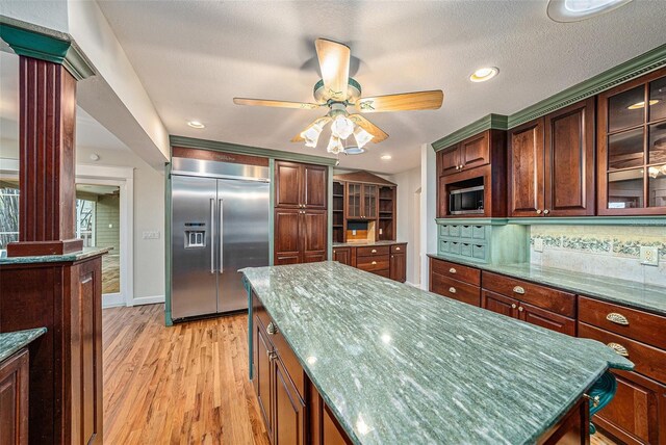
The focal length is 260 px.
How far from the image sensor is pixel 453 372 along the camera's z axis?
2.29 feet

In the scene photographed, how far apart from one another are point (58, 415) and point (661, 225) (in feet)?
10.5

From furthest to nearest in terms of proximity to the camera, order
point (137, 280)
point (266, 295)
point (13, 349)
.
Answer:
point (137, 280) → point (266, 295) → point (13, 349)

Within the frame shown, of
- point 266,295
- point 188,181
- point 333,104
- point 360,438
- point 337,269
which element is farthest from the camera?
point 188,181

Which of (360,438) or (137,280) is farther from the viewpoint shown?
(137,280)

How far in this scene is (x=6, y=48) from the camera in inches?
41.8

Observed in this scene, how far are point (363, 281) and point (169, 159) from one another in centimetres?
275

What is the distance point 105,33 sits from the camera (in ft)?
4.23

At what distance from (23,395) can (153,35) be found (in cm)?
172

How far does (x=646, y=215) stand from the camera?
1563 millimetres

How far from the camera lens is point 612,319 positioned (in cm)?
147

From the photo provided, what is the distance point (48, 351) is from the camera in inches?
39.9

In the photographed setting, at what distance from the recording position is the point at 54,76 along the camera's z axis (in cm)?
104

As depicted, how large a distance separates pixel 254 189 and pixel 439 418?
3385mm

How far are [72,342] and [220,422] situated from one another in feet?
3.57

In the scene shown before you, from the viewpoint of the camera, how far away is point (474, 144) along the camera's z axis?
261 centimetres

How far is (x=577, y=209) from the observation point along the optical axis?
1.93 metres

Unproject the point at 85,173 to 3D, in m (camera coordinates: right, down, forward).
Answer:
(-3.46, -0.69, 3.59)

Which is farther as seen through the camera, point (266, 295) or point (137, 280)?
point (137, 280)

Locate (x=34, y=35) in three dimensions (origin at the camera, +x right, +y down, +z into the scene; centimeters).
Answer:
(-113, -71, 98)

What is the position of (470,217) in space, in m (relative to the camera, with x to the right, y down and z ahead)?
(1.43, -0.05, 2.66)

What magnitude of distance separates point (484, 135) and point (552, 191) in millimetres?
780
